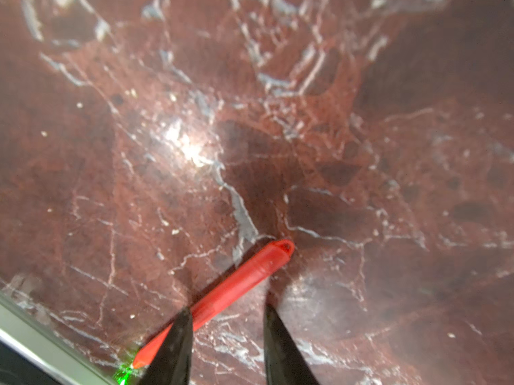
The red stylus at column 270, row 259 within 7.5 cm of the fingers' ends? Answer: Yep
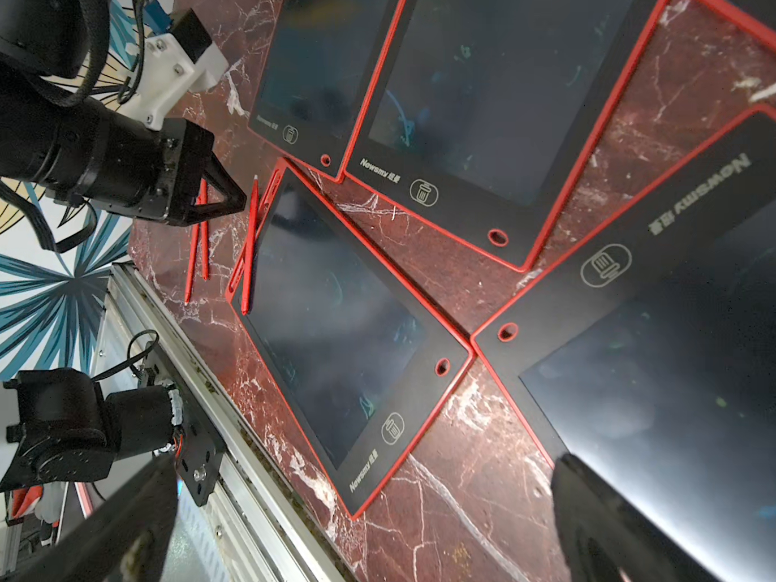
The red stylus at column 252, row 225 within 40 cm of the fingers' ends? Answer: Yep
